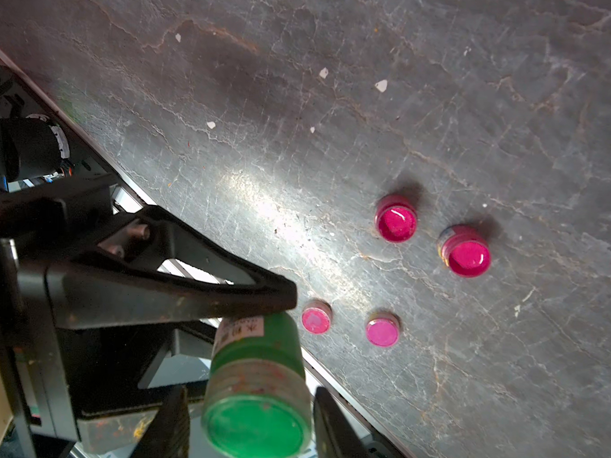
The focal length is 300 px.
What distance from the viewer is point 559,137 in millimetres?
260

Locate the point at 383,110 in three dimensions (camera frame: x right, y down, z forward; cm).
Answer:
(6.2, -9.2, 27.0)

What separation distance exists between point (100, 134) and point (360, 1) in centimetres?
29.5

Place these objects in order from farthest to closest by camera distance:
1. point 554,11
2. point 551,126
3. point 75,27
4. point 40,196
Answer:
1. point 75,27
2. point 551,126
3. point 554,11
4. point 40,196

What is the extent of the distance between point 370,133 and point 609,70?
0.152 metres

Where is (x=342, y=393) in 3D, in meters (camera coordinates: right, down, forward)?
(0.040, 0.184, 0.371)

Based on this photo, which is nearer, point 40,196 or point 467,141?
point 40,196

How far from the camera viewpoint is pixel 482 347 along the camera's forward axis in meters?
0.322

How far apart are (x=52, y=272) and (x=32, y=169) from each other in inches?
11.89

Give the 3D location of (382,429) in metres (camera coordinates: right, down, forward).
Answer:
(0.091, 0.233, 0.394)

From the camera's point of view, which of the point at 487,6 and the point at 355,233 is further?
the point at 355,233

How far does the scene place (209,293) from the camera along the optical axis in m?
0.099

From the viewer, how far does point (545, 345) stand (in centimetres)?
31.1

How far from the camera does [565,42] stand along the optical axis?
24.3cm

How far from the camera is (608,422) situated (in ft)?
1.063

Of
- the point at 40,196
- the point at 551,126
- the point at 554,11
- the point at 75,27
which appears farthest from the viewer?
the point at 75,27

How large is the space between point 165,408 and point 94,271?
0.043 meters

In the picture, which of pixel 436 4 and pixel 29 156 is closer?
pixel 436 4

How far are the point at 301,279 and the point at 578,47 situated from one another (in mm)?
265

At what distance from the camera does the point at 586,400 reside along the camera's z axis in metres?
0.321

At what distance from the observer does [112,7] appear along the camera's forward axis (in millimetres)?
274

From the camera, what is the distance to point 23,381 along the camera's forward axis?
0.291 feet

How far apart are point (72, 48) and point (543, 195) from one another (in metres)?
0.464
